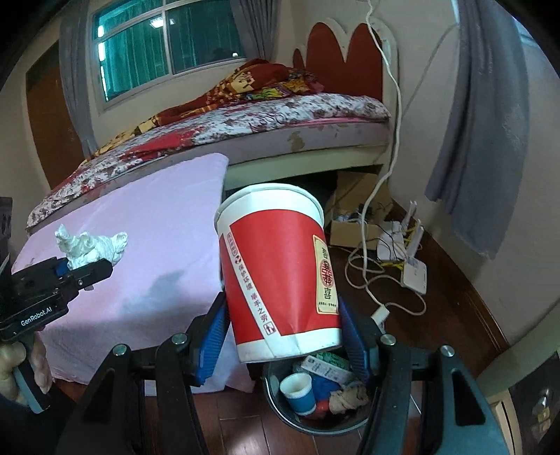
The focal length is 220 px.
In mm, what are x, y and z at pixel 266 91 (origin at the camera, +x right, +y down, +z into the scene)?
(-101, -1000, 1172)

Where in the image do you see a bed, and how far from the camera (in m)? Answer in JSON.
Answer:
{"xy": [245, 119], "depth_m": 0.666}

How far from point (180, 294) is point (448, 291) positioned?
87.7 centimetres

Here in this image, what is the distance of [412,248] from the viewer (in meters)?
0.729

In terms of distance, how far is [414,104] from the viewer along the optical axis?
604 mm

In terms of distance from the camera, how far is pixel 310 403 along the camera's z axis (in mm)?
366

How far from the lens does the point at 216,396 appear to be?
1.597 feet

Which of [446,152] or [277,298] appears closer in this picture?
[277,298]

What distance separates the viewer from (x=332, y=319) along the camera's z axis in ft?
0.292

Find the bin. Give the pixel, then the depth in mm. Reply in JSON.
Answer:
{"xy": [315, 420], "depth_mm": 373}

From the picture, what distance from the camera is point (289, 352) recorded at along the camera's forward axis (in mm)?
76

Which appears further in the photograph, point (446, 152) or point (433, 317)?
point (433, 317)

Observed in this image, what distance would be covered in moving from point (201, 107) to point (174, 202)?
1.320 metres

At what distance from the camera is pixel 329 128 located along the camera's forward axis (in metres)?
0.717

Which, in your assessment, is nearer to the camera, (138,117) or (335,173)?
(335,173)

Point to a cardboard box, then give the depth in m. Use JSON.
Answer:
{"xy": [354, 228], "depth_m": 0.812}

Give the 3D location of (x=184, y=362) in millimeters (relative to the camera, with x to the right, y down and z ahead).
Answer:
(-37, 45, 66)

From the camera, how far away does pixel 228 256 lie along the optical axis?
4.05 inches

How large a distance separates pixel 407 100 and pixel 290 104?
19.34 inches

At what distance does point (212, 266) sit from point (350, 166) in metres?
0.799
